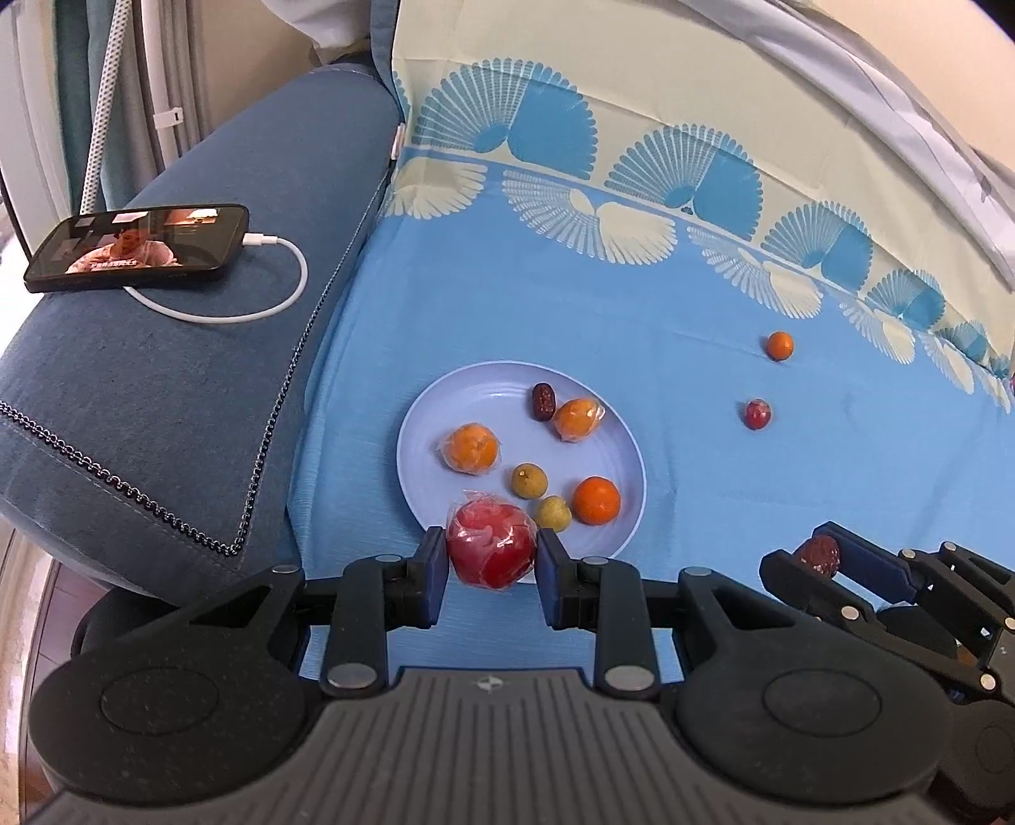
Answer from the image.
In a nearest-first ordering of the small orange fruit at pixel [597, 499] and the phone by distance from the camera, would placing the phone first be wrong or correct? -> correct
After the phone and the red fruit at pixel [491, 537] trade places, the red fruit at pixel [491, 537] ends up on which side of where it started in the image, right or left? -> left
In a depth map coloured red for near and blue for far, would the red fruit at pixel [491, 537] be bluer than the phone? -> no
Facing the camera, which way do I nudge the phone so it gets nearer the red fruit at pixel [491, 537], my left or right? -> left
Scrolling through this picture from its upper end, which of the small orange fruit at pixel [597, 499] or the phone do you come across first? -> the phone
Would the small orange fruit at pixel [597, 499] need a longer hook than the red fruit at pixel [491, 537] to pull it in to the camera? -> yes
